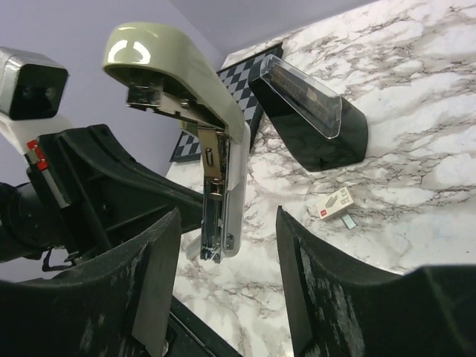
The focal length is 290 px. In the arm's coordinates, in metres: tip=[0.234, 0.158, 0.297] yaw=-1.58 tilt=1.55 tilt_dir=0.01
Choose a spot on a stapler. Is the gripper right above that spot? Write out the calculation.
Stapler: pixel (223, 149)
Spot straight below the gripper: (405, 318)
Offset right in the picture ≈ 0.000 m
Offset up in the picture ≈ 0.045 m
Picture right, in the arm's axes = (cos(yaw), sin(yaw)) = (cos(-1.58), sin(-1.58)) = (-0.009, -1.000)
Picture up, in the arm's axes = (-sin(yaw), cos(yaw)) = (1.000, -0.009)
Move = offset right × picture right + offset up × picture up = 0.000 × (-0.009, -1.000) + 0.045 × (1.000, -0.009) = (0.045, 0.000) m
Goal = tip + move = (0.234, 0.158) + (0.045, 0.000) = (0.279, 0.158) m
Length of the move = √(0.045² + 0.000²) = 0.045 m
Lined up (within 0.02 m)? 0.045 ≥ 0.02, so no
